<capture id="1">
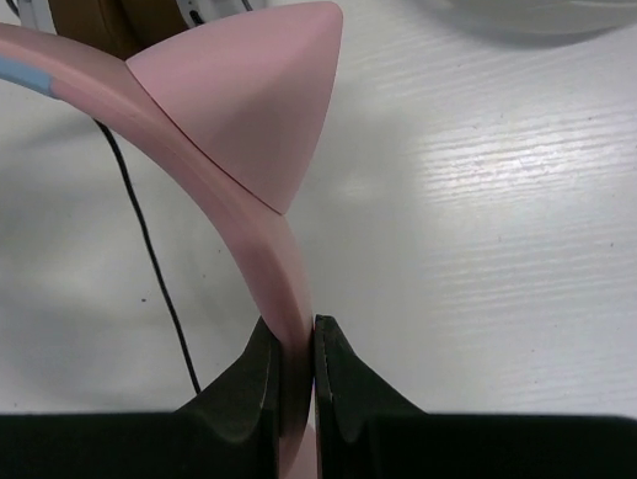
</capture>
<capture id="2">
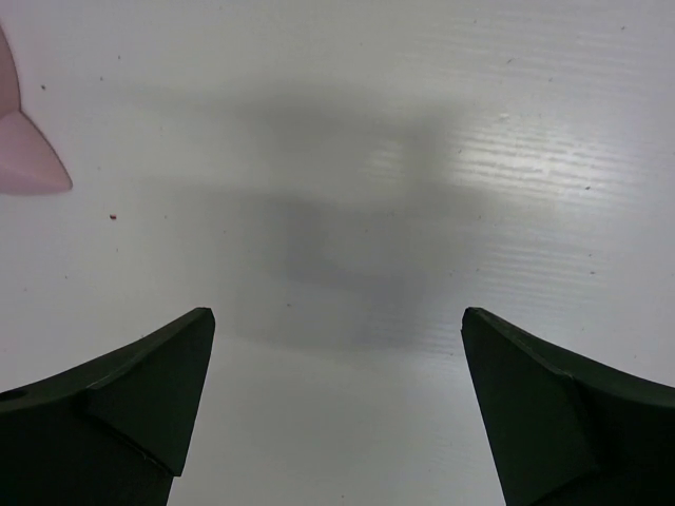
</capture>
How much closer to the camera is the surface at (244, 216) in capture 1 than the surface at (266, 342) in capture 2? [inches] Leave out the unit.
6
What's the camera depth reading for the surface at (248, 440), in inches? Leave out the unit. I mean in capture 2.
11
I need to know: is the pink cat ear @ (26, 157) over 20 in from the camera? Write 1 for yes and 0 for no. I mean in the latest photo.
0
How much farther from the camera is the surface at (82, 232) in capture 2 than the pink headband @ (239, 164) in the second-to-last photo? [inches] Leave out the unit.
6
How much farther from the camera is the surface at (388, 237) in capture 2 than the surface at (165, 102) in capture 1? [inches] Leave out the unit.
5
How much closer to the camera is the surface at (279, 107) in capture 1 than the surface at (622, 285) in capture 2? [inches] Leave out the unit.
4
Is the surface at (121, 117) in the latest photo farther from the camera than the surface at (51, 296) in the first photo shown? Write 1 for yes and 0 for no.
0
